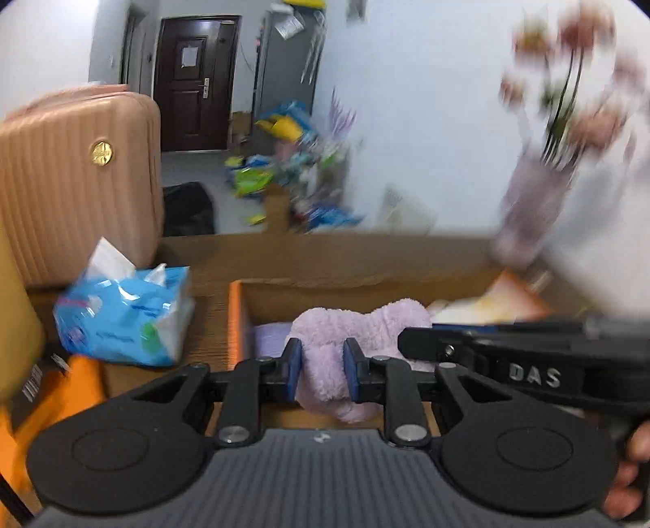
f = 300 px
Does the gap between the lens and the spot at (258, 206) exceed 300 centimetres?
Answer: no
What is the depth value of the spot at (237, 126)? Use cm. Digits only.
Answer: 367.0
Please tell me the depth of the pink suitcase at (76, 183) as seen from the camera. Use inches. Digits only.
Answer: 9.4
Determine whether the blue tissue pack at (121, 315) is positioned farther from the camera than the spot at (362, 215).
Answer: no
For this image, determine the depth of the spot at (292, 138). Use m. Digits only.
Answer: 2.260
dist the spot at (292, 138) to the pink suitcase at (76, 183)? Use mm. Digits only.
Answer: 2243
